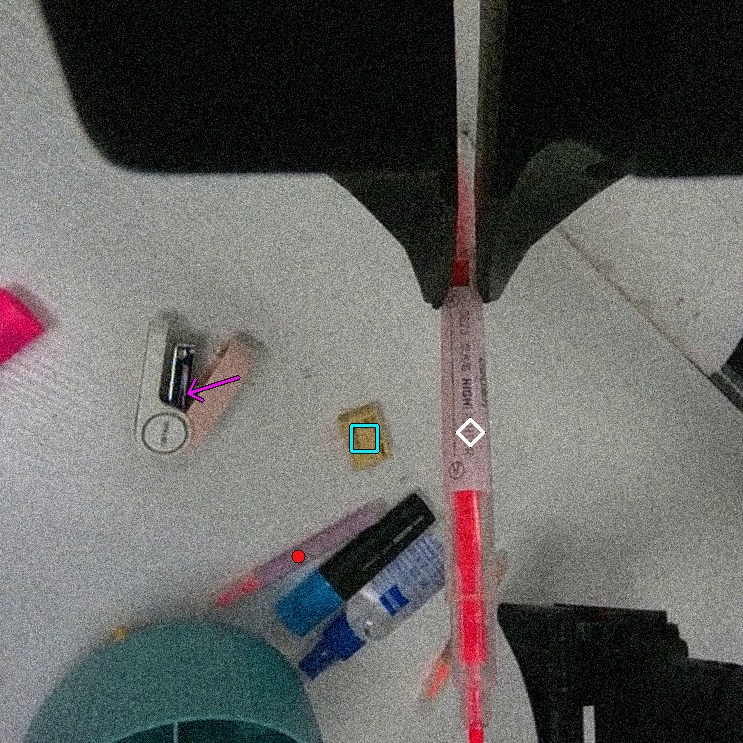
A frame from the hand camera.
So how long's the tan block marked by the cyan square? 3.5cm.
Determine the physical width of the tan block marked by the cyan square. 2.4cm.
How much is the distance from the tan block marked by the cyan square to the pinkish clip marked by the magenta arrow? 9.8cm.
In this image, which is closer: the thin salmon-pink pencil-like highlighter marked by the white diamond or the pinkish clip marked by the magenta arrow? The thin salmon-pink pencil-like highlighter.
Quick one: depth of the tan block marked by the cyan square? 34.9cm.
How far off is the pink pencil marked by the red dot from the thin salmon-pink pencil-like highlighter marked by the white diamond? 25.9cm.
